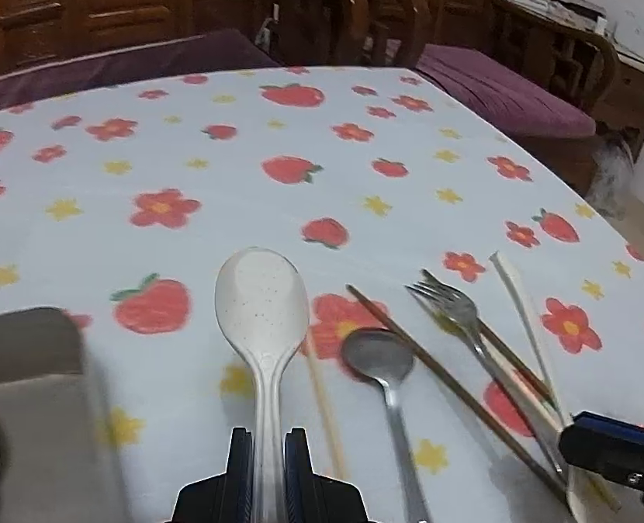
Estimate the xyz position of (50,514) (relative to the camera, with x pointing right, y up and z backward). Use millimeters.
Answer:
(-127, -117, -176)

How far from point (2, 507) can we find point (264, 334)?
0.552 feet

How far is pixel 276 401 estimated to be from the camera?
0.131 meters

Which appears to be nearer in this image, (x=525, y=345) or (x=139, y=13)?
(x=525, y=345)

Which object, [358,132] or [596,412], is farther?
[358,132]

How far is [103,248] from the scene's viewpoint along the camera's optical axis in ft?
1.061

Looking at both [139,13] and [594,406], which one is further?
[139,13]

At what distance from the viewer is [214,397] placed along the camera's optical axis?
0.246 metres

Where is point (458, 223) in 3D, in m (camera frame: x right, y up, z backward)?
(0.121, 0.036, -0.411)

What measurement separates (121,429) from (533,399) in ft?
0.802

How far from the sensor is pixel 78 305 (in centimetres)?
27.9

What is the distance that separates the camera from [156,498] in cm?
19.7

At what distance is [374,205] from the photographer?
1.342 feet

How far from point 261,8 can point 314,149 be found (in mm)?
844

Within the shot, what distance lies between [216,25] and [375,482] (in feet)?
3.973

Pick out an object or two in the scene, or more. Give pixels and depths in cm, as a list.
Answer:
- flowered bench (192, 169): 41.6 cm
- white speckled spoon (261, 302): 15.1 cm
- metal fork (456, 308): 30.9 cm
- metal spoon (379, 362): 27.2 cm
- bamboo chopstick (324, 409): 25.1 cm

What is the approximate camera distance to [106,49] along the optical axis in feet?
3.403

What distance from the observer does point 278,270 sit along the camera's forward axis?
16.1 centimetres
